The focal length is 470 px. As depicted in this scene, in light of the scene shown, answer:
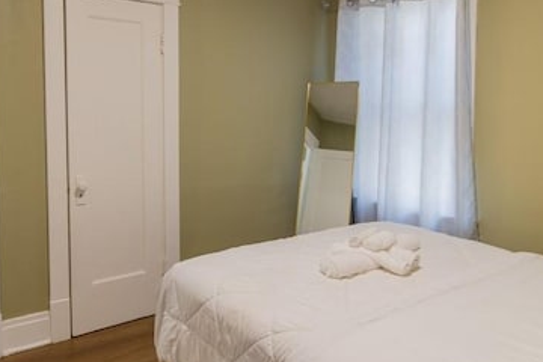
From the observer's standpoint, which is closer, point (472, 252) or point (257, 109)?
point (472, 252)

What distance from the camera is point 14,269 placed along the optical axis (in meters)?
2.53

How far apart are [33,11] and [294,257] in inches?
75.5

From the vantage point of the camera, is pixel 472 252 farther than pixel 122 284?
No

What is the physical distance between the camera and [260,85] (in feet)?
11.4

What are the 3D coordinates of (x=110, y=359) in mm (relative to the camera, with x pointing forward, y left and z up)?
(2568, 889, -974)

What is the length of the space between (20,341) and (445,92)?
2.92m

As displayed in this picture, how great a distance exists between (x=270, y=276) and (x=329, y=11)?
261cm

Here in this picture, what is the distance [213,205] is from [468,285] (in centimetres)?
188

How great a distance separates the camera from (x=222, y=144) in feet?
10.9

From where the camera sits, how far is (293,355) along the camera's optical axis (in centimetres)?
141

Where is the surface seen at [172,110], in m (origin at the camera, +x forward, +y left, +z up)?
(3.01, 0.66, 0.47)

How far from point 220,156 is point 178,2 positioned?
42.9 inches

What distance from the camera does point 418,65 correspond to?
124 inches

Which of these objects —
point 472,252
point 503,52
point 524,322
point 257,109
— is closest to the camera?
point 524,322

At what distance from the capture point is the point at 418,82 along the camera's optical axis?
3150mm

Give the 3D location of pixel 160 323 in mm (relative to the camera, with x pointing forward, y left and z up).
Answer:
(2048, 490, -615)

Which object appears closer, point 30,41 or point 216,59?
point 30,41

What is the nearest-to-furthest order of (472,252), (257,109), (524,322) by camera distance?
(524,322) → (472,252) → (257,109)

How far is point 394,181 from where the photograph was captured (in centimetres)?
328

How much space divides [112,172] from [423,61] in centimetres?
212

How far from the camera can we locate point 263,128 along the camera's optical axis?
3.53m

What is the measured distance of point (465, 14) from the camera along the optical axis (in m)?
2.85
